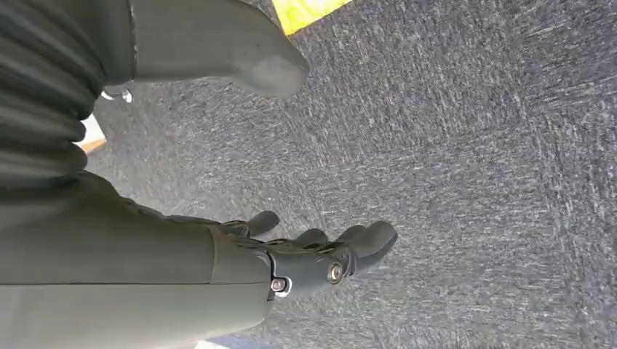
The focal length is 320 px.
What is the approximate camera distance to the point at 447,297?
0.78 meters

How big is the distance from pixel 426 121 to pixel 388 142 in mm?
94

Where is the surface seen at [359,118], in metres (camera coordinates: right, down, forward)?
(0.113, -0.132, 0.711)

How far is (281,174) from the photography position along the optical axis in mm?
915

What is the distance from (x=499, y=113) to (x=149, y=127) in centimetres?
114.4

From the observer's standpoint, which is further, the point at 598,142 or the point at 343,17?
the point at 343,17

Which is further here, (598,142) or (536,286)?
(536,286)

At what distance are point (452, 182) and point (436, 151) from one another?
0.246ft

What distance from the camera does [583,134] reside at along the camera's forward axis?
510 millimetres

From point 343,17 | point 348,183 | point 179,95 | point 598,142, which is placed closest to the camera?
point 598,142

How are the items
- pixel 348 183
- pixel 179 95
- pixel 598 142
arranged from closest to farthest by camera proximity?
1. pixel 598 142
2. pixel 348 183
3. pixel 179 95

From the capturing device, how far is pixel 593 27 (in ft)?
1.50

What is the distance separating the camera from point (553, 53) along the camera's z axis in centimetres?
48.9

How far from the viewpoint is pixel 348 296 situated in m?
0.97

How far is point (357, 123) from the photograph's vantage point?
71.9 centimetres

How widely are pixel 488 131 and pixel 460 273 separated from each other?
346 millimetres

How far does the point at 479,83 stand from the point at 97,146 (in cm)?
162.2

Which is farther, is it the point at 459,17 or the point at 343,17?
the point at 343,17

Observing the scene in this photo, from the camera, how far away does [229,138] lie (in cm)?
97.5

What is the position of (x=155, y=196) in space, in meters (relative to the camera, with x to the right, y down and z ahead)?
(-0.680, 0.088, 1.388)

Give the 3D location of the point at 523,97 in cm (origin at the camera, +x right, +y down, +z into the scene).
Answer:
(36.6, -13.6, 53.2)

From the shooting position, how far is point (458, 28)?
1.777 feet

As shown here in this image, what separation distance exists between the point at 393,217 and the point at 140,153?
107.4 centimetres
